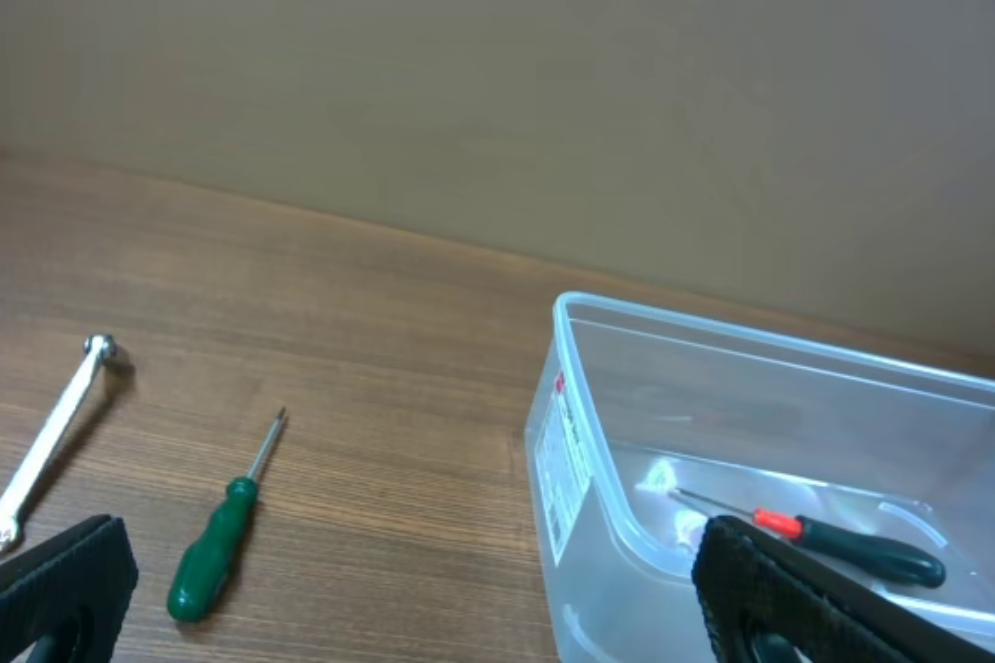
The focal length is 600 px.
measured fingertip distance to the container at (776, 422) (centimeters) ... 36
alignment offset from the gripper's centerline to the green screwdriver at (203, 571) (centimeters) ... 9 to the left, then 12 down
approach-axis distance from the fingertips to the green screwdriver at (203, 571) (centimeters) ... 11
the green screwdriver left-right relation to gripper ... left
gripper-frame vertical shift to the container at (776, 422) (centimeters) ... 14 down
